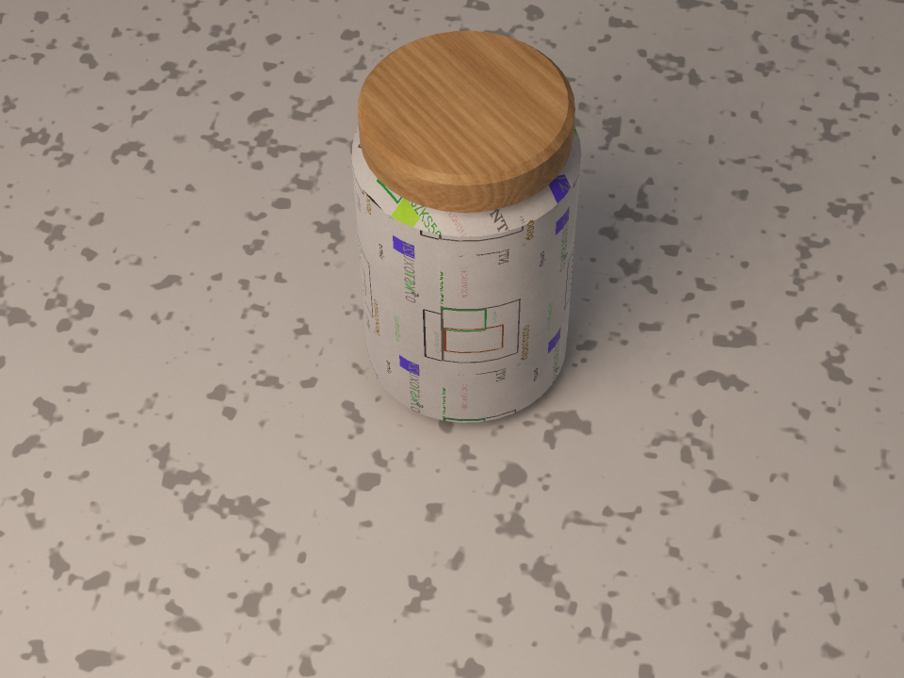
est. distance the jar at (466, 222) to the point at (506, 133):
2.7 cm.
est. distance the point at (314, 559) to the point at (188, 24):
25.0 cm.
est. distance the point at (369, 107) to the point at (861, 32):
26.9 cm.
